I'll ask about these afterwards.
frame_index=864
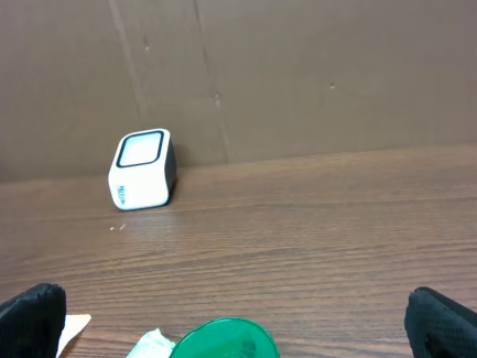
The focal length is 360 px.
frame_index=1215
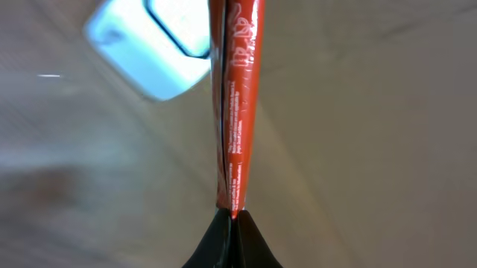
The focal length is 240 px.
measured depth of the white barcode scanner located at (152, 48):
0.189m
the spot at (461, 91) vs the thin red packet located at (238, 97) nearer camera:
The thin red packet located at (238, 97)
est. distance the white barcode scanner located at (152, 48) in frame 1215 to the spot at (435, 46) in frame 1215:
0.245m
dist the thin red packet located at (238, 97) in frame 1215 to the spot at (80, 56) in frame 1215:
0.194m
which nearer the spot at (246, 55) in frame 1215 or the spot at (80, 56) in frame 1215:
The spot at (246, 55) in frame 1215
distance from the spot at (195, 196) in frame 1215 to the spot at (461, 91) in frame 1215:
0.287m
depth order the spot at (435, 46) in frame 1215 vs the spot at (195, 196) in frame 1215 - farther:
The spot at (195, 196) in frame 1215
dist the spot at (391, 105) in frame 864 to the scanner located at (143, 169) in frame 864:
0.395m
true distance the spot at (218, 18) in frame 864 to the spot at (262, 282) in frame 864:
0.401m
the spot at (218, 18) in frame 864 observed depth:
0.546m
